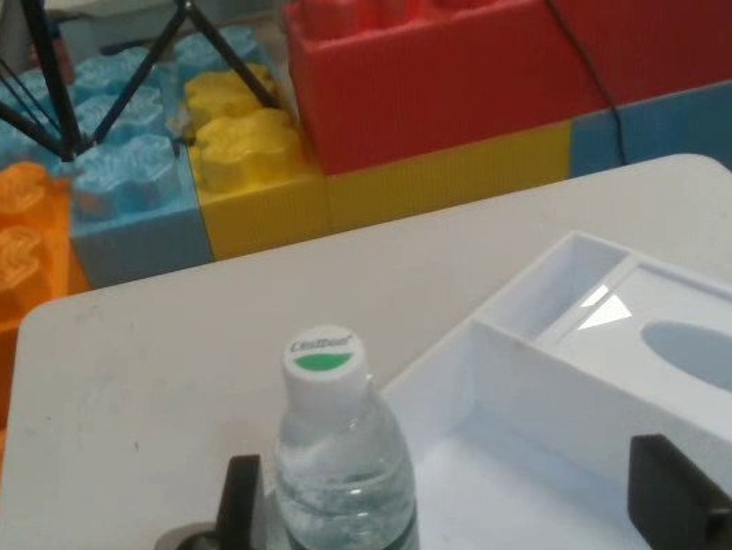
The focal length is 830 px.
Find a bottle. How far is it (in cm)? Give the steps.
Position in the image: (345, 475)
Edge pixels: (277, 476), (411, 465)
Size in the image = sqrt((411 - 277)^2 + (476 - 465)^2) = 134 px
Actual size: about 5.5 cm
Distance = focal length * actual size / size in the image = 830 * 5.5 / 134 = 34.1 cm
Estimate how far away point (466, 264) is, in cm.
63.1
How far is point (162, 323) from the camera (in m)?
0.624
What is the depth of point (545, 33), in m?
0.882
